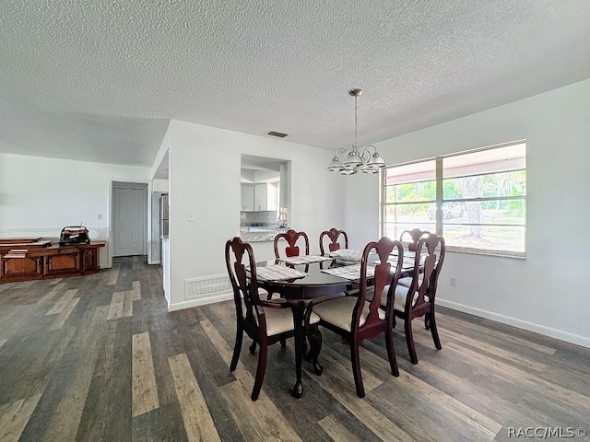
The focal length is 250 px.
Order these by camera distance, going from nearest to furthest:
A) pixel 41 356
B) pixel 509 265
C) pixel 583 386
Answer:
pixel 583 386 → pixel 41 356 → pixel 509 265

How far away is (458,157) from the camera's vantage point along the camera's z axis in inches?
131

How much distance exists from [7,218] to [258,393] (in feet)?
21.8

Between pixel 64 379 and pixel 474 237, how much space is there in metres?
4.28

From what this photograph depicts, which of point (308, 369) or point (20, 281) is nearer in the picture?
point (308, 369)

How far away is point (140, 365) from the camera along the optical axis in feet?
6.69

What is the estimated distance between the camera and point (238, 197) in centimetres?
375

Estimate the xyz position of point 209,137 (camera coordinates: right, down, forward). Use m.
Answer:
(-1.19, -1.16, 3.51)

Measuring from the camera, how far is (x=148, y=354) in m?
2.19

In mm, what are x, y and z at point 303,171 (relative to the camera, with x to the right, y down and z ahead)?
(155, -871, 4449)

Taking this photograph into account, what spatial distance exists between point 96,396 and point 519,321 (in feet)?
12.8

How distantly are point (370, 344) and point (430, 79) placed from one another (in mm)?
2521

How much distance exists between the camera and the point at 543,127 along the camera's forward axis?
259 cm

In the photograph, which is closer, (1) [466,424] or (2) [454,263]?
(1) [466,424]

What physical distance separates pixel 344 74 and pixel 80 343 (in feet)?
11.4

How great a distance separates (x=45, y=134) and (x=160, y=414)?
4529 mm

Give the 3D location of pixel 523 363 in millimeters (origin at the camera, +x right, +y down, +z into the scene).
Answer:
(1858, 1160, 2053)

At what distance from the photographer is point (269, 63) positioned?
80.7 inches

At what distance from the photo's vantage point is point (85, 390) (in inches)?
68.5

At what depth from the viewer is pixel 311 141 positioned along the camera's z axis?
4230mm

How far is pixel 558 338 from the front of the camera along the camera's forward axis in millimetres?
2465

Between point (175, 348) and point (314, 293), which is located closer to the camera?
point (314, 293)

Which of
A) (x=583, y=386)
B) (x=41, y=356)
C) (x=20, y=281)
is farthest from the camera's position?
(x=20, y=281)
